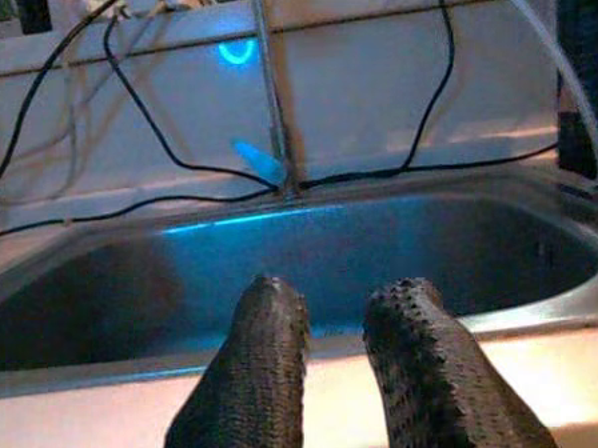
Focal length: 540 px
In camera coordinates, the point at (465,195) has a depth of 562 mm.
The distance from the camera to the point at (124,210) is 722 mm.
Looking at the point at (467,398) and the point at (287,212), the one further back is the point at (287,212).
